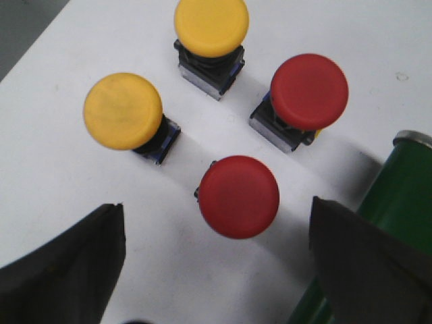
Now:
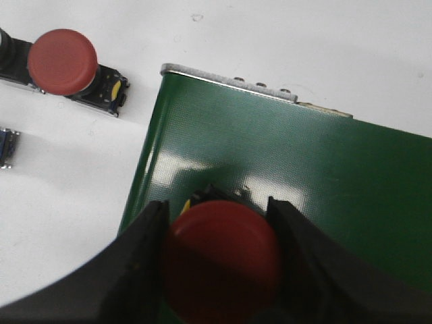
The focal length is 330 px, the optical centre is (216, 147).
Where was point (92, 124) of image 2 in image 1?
[257, 150]
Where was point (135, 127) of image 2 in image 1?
[300, 170]
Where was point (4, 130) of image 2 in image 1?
[176, 127]
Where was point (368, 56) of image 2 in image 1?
out of view
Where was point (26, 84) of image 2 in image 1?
[218, 89]
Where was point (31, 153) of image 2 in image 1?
[185, 157]
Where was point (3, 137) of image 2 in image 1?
[173, 134]
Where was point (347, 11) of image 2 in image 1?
out of view
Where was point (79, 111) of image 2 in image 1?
[247, 132]
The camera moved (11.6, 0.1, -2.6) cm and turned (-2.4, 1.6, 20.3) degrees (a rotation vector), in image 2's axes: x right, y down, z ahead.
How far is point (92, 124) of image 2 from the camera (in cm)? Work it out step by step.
Same point in image 1: (257, 150)
Lens distortion: small
Corrected for the turn = (257, 150) rotated by (2.4, -1.6, -20.3) degrees = (244, 124)
Disparity in x = 244 - 92 = 152 px
Pixels from centre = 244 - 216 = 28 px
Depth = (focal length * move right - pixels from centre * move ahead) / disparity = (330 * 11.6 - 28 * (-2.6)) / 152 = (3828 - (-72.8)) / 152 = 3900.8 / 152 = 25.7 cm
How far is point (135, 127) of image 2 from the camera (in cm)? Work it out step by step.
Same point in image 1: (300, 170)
Lens distortion: small
Corrected for the turn = (300, 170) rotated by (2.4, -1.6, -20.3) degrees = (291, 128)
Disparity in x = 291 - 135 = 156 px
Pixels from centre = 291 - 216 = 75 px
Depth = (focal length * move right - pixels from centre * move ahead) / disparity = (330 * 11.6 - 75 * (-2.6)) / 156 = (3828 - (-195)) / 156 = 4023 / 156 = 25.8 cm
